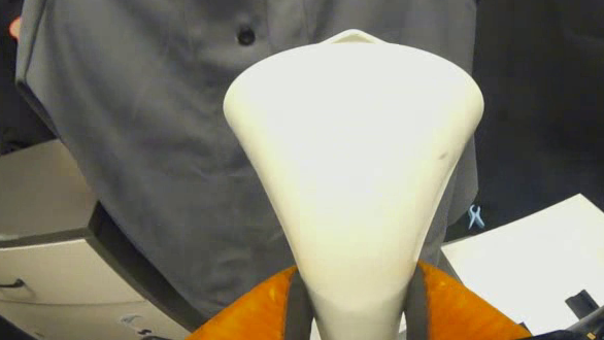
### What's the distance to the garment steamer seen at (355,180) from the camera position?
12.4 centimeters.

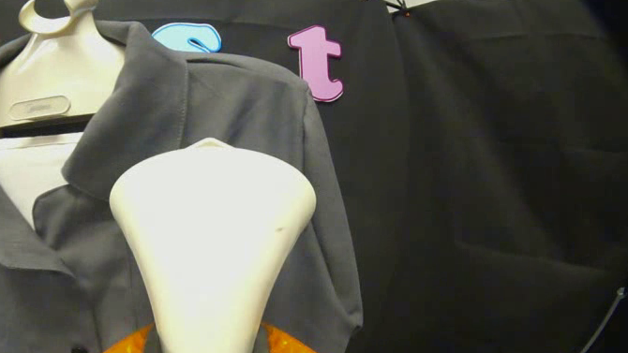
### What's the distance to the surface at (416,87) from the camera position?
115.6 centimeters.

